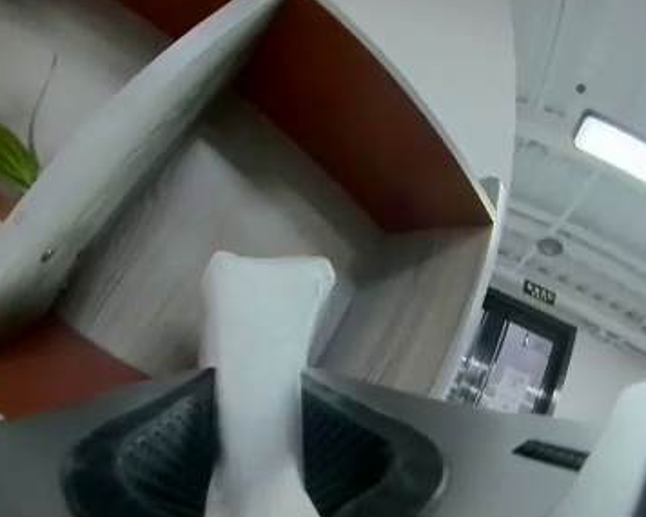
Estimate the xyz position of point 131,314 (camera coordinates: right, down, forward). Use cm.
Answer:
(-15.2, 5.0, 18.5)

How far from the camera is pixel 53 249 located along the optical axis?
3.51 inches

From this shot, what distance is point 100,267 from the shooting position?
0.556ft

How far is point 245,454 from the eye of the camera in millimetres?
93

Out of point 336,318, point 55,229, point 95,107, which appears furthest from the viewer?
point 336,318

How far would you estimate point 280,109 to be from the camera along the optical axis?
0.235 meters

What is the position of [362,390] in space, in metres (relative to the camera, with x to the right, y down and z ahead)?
(0.013, 0.040, 0.083)

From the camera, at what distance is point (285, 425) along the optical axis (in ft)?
0.326

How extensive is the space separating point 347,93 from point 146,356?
0.882 feet

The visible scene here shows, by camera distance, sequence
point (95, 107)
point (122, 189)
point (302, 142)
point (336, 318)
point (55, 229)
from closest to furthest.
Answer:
point (55, 229) → point (122, 189) → point (95, 107) → point (302, 142) → point (336, 318)

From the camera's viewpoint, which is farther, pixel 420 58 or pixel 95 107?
pixel 420 58

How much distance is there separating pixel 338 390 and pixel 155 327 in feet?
0.599

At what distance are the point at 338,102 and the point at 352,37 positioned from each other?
0.058 m

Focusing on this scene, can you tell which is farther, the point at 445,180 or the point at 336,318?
the point at 336,318

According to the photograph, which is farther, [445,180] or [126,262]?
[445,180]

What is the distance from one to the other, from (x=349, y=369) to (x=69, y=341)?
235mm

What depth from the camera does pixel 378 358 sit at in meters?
0.243

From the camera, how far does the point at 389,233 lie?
1.106 ft

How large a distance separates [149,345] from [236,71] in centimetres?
24.8

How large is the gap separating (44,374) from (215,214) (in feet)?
0.579

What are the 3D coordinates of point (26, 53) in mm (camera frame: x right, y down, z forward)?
(-253, -188, 111)

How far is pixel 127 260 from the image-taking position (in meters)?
0.182

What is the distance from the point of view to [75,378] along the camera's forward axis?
0.112 m
